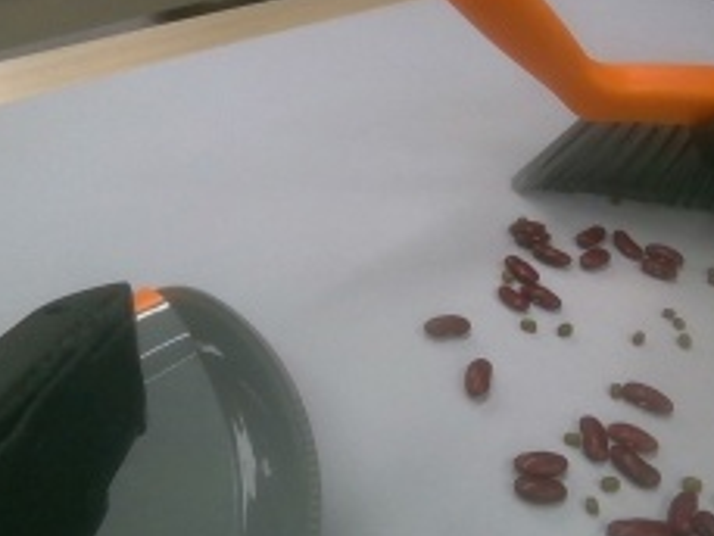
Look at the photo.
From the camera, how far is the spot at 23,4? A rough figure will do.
approx. 135 cm
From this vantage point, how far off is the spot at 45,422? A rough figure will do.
approx. 6 cm
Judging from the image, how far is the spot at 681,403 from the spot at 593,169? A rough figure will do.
approx. 13 cm
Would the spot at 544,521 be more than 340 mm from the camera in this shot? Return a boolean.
false
